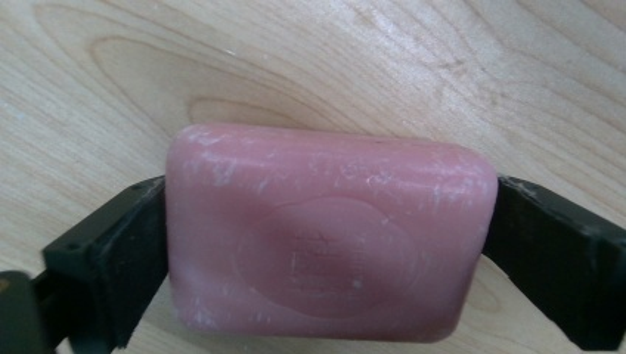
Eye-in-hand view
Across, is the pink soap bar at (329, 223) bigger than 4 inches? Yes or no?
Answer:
No.
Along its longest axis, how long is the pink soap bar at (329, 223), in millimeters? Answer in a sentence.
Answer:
The estimated length of the pink soap bar at (329, 223) is 68 millimeters.
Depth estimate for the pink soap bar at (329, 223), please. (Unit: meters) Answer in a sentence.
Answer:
From the lens, the pink soap bar at (329, 223) is about 0.066 meters away.
